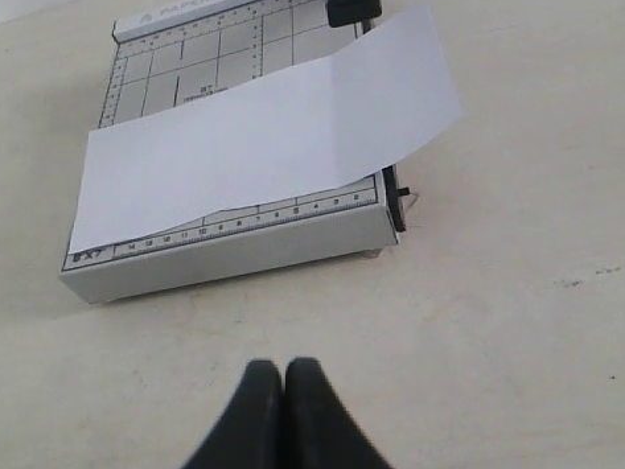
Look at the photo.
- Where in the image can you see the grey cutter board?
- [196, 62]
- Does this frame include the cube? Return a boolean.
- False
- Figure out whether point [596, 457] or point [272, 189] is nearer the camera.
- Point [596, 457].
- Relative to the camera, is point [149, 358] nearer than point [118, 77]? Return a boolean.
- True
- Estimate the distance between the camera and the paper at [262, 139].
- 357 mm.
